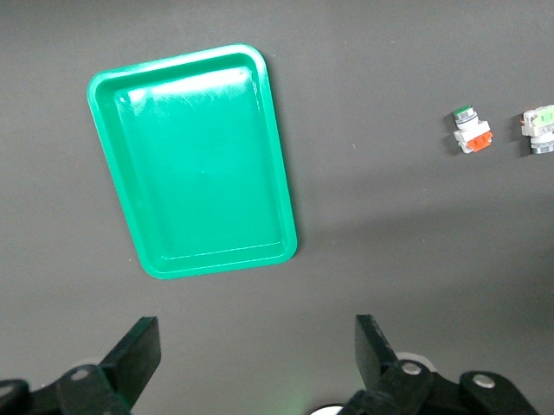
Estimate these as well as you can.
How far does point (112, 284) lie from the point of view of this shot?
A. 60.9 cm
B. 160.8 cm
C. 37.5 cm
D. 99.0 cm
A
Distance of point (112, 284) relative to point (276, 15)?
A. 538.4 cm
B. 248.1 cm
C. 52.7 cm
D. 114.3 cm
C
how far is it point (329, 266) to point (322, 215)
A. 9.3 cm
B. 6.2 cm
A
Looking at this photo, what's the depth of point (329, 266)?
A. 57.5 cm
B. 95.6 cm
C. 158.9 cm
A
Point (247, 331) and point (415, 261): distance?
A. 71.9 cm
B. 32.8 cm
B
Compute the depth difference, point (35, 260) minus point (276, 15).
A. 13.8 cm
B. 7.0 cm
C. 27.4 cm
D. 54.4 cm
A
